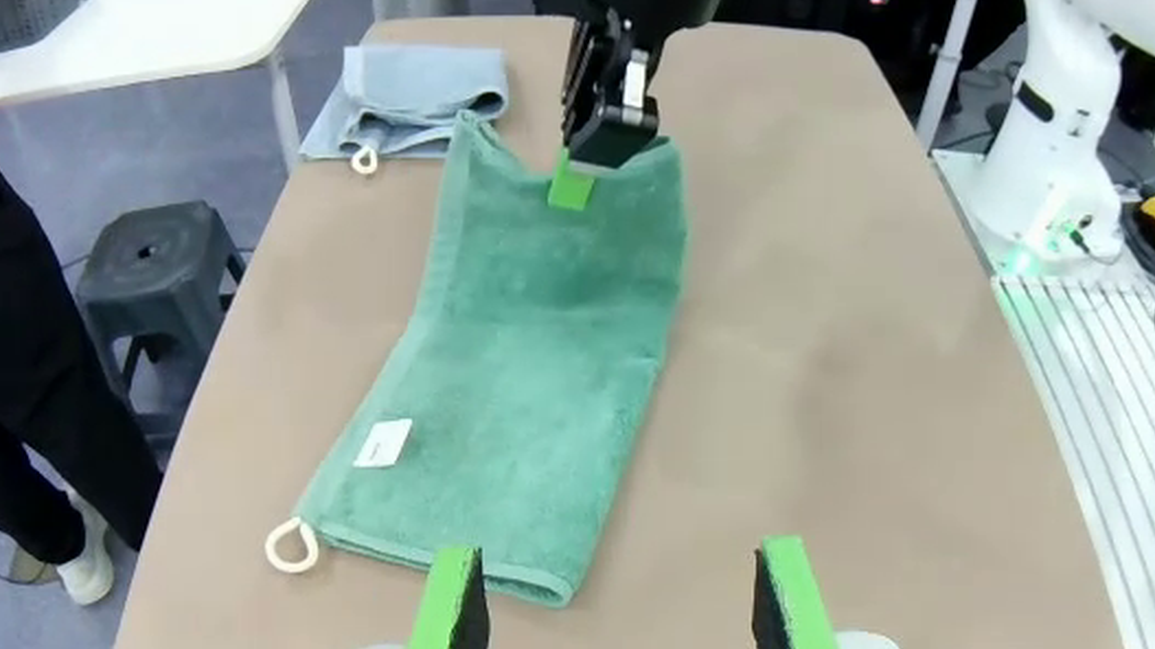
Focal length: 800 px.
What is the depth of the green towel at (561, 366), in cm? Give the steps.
True size ≈ 17.8 cm
Endpoints: (415, 310), (651, 401)
Size in the image = √((651 - 415)² + (401 - 310)²) = 253 px
Depth = focal length · true size / size in the image = 800 · 17.8 / 253 = 56.3 cm
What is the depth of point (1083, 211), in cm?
81.3
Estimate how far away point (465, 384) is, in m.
0.512
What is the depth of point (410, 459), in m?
0.470
